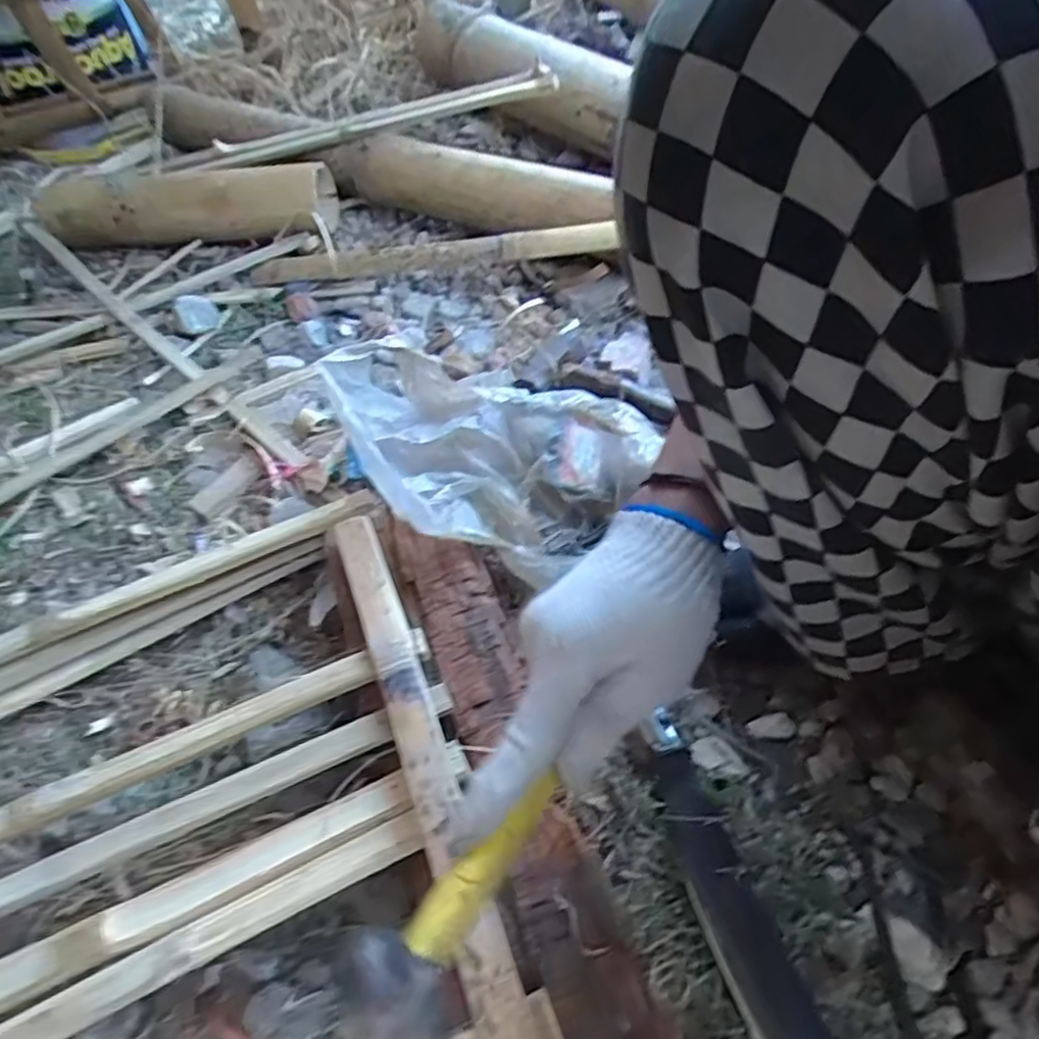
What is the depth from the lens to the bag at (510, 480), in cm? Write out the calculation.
Edge pixels: (319, 360), (618, 509)
Physical span across the line of sight: about 29.3 cm
Span in the image = sqrt((618 - 319)^2 + (509 - 360)^2) = 334 px
Focal length: about 700 px
Distance from the camera = focal length * physical span / span in the image = 700 * 29.3 / 334 = 61.4 cm
